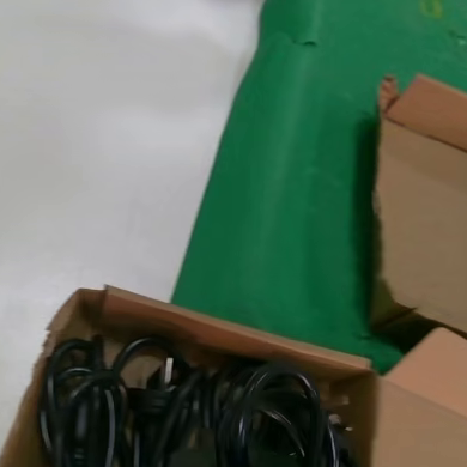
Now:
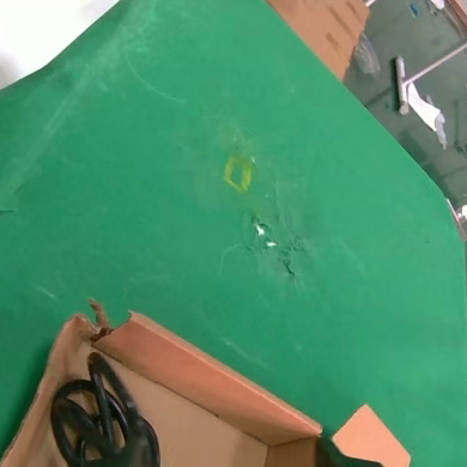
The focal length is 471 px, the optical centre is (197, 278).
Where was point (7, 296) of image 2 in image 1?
[326, 98]
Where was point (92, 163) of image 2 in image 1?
[337, 19]
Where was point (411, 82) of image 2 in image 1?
out of view
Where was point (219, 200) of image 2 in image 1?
[424, 26]
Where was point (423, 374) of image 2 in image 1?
out of view
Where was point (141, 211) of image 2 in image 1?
[377, 42]
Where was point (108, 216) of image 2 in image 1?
[359, 48]
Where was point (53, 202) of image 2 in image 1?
[326, 46]
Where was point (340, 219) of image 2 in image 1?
out of view
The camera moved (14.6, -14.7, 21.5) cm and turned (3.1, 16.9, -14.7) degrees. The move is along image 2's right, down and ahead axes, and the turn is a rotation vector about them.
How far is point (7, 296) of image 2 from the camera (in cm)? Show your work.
Same point in image 1: (326, 98)
Lens distortion: small
Without the rotation = (326, 98) rotated by (-3.1, -16.9, 14.7) degrees = (220, 153)
Disparity in x = 220 - 7 = 213 px
Pixels from centre = 220 - 197 = 23 px
Depth = (focal length * move right - pixels from centre * move ahead) / disparity = (471 * 14.6 - 23 * 21.5) / 213 = (6876.6 - 494.5) / 213 = 6382.1 / 213 = 30.0 cm
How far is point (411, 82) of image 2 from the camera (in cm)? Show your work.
Same point in image 1: out of view, so can't triangulate
Depth ~ 310.9 cm
